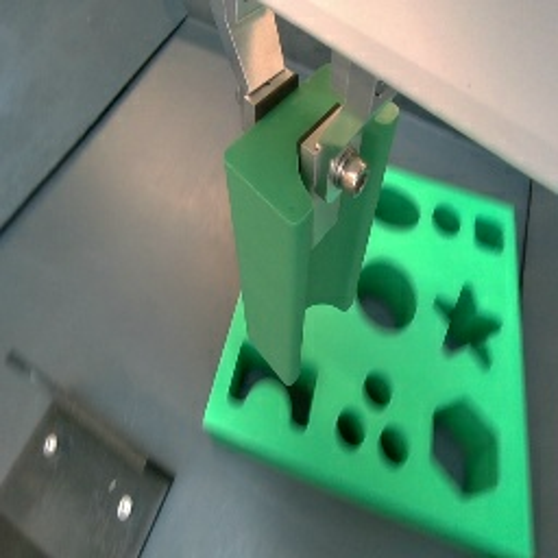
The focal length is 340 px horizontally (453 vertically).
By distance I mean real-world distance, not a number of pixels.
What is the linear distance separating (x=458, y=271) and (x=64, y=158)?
441mm

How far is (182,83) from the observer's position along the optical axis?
461 millimetres

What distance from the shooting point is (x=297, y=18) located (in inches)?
3.21

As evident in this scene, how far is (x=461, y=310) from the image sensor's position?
12.22 inches

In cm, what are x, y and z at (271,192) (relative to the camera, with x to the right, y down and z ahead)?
(0.0, -2.1, 11.2)

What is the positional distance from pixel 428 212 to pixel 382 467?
0.18 m

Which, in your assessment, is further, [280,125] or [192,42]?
[192,42]

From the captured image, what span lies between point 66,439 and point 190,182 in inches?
9.09

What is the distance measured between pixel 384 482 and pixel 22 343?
1.081 feet

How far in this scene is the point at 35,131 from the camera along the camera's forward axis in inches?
15.05

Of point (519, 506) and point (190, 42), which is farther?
point (190, 42)

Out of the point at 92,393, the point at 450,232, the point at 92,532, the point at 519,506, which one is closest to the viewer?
the point at 519,506

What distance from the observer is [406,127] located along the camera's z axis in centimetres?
44.1

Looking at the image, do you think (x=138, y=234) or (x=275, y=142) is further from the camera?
(x=138, y=234)

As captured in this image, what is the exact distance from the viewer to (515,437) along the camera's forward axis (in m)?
0.25

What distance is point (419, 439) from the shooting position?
24.6 centimetres

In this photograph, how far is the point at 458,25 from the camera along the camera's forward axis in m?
0.06

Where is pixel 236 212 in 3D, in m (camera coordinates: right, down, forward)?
(-0.014, -0.019, 0.129)

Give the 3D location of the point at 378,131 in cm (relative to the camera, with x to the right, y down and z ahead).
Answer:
(4.0, -4.2, 12.9)

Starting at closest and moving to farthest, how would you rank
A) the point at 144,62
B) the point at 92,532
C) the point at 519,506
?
1. the point at 519,506
2. the point at 92,532
3. the point at 144,62

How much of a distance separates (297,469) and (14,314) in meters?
0.29

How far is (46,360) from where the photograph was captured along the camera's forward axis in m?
0.31

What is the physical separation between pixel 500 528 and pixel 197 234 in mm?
318
